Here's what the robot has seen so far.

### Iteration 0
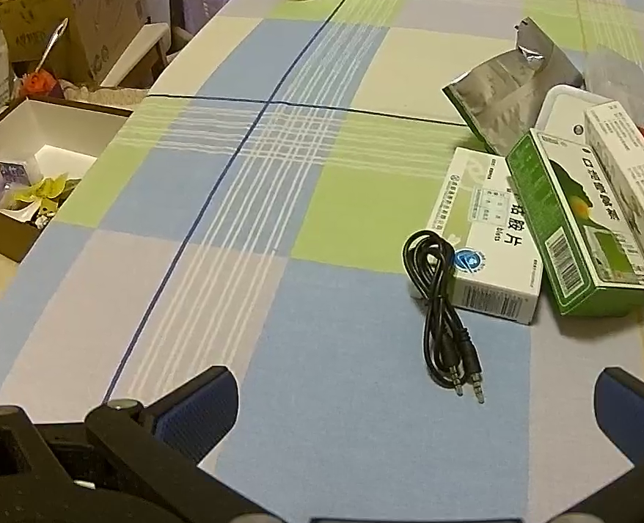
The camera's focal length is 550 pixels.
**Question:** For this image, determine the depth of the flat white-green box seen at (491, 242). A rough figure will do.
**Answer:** The depth is 0.30 m.

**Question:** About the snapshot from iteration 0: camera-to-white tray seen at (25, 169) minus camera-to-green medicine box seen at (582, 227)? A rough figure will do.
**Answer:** Roughly 0.56 m farther from the camera.


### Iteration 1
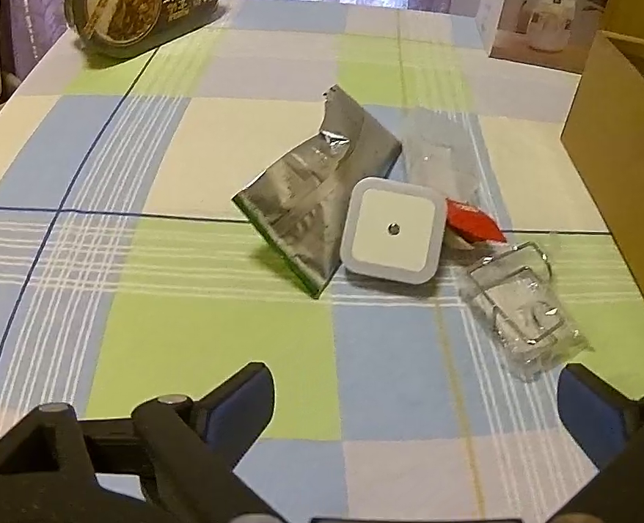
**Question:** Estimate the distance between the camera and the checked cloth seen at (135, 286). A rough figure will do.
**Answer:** Close to 0.36 m.

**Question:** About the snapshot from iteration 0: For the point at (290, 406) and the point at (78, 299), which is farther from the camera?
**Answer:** The point at (78, 299) is deeper.


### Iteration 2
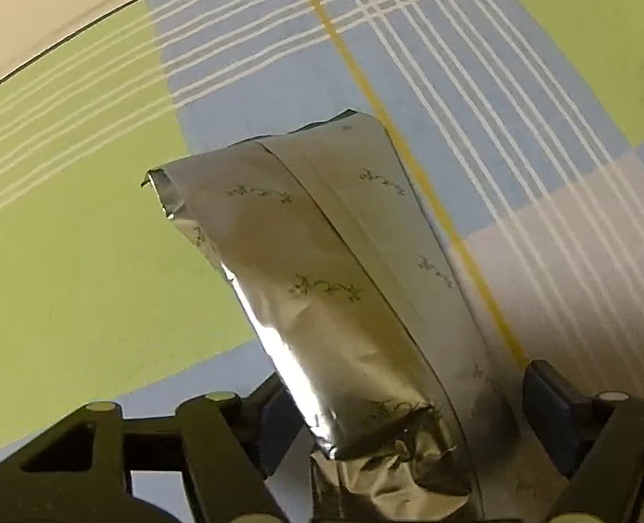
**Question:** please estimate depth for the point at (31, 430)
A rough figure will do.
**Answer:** About 0.18 m from the camera.

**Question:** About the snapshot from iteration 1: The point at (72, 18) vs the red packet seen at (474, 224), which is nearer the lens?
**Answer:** The closer one is the red packet seen at (474, 224).

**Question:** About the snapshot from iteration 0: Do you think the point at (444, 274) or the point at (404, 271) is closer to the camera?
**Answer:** Looks like the point at (444, 274).

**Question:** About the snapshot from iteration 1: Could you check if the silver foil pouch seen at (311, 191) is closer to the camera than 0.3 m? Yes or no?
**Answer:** No

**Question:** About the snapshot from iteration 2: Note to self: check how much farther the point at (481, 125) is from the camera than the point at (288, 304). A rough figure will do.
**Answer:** 0.08 m, approximately.

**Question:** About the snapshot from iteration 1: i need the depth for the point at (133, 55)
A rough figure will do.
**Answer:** Depth: 0.57 m.

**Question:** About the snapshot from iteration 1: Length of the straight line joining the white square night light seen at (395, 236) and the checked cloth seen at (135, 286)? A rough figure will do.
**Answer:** About 0.18 m, straight-line.

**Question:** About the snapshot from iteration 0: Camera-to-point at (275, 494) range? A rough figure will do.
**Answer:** 0.24 m from the camera.

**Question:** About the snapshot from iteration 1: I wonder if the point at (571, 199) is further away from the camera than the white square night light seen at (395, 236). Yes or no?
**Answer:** Yes

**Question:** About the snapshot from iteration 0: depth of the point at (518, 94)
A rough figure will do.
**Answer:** I'd estimate 0.38 m.

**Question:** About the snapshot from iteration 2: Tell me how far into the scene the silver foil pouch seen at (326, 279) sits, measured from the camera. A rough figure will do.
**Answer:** Depth: 0.11 m.

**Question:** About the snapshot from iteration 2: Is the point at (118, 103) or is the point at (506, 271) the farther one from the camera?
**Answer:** The more distant is the point at (118, 103).

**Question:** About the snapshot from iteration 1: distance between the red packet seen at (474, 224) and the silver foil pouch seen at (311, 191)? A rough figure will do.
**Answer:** Looks like 0.11 m.

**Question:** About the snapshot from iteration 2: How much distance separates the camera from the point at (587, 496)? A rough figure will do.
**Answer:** 0.06 m.

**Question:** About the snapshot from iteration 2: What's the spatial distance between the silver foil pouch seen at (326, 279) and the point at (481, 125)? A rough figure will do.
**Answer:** It comes to 0.10 m.

